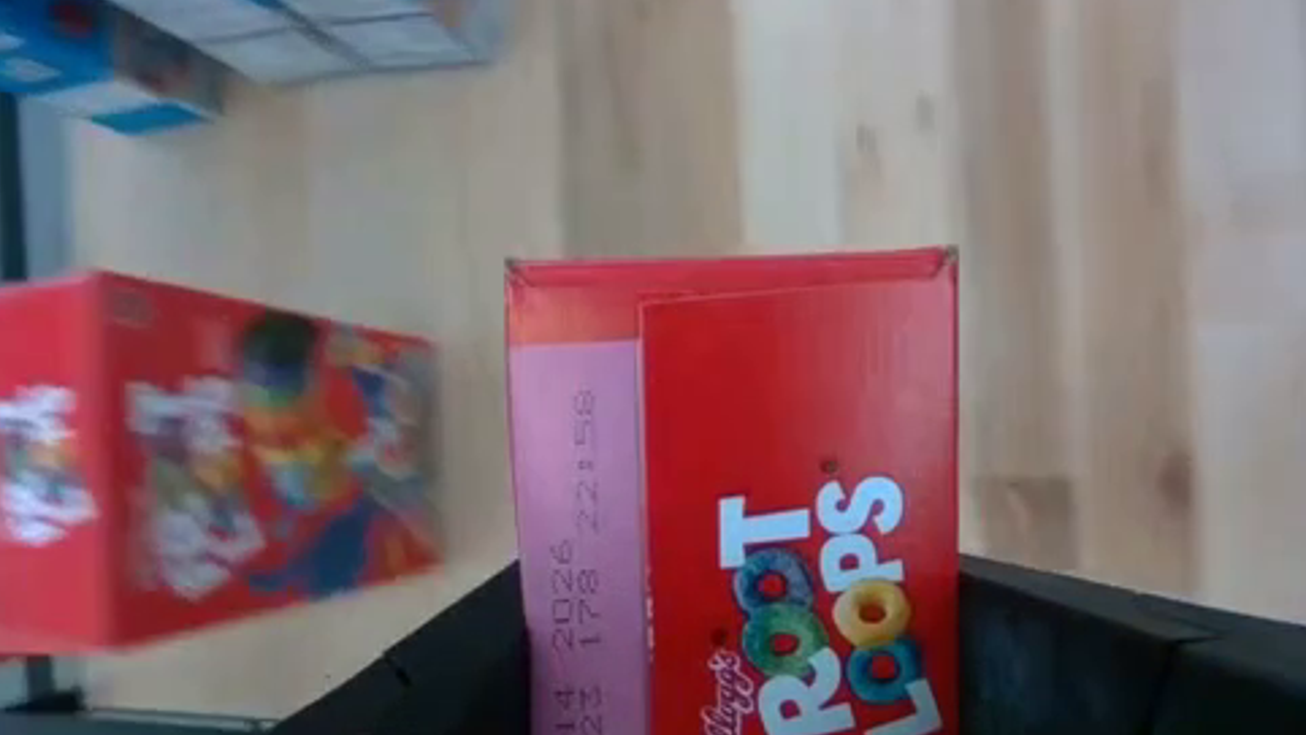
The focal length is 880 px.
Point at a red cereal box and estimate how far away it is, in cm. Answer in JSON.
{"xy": [732, 383], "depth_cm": 8.2}
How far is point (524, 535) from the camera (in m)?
0.083
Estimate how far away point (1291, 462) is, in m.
0.329
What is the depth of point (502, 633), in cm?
8.0
